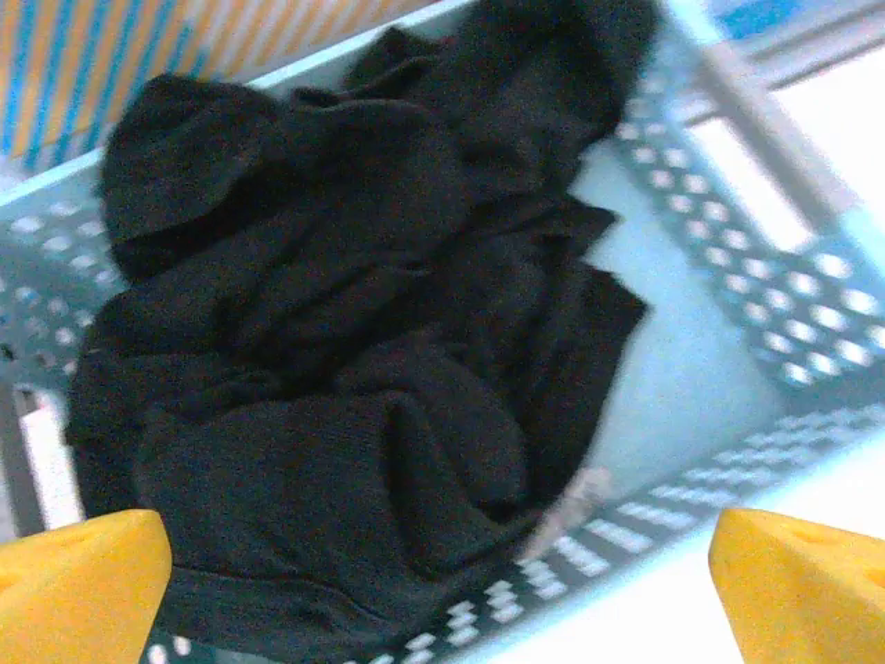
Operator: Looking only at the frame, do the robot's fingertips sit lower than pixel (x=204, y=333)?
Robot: Yes.
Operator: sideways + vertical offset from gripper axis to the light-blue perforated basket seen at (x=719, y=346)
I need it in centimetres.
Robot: It's 12.8 centimetres to the right and 3.9 centimetres down.
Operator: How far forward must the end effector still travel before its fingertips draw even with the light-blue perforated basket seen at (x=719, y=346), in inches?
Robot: Looks like 5.8 inches.
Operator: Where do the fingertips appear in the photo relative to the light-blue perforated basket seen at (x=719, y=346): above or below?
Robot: In the photo, the fingertips are below the light-blue perforated basket seen at (x=719, y=346).
